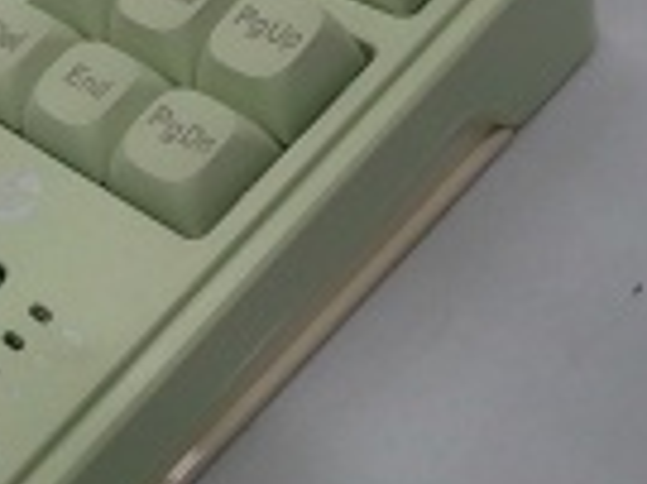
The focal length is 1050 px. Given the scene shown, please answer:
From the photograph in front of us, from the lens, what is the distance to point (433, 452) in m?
0.143

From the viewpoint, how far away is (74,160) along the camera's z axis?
14.5cm

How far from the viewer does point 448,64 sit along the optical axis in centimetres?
15.0

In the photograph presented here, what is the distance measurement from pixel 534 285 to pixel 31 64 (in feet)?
0.266

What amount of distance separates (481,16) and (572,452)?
6.2 cm

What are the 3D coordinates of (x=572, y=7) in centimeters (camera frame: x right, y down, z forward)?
(3.9, -3.7, 17.2)

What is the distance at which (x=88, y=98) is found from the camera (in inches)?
5.72

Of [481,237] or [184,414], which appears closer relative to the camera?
[184,414]

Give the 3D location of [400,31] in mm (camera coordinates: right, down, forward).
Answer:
(10, -30, 152)

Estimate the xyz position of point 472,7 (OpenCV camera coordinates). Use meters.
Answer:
(0.021, -0.034, 0.154)

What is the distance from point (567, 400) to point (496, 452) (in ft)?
0.042

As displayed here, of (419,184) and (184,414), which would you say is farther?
(419,184)

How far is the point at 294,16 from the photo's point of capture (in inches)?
5.69

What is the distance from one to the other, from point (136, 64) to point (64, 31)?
0.016m

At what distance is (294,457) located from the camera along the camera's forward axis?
0.144 meters

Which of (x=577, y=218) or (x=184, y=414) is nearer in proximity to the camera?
(x=184, y=414)

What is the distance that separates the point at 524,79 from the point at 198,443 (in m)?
0.078

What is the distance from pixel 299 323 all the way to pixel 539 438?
0.036 meters

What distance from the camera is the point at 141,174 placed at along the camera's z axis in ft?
0.452

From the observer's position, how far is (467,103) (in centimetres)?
15.9

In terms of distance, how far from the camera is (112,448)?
0.411 ft
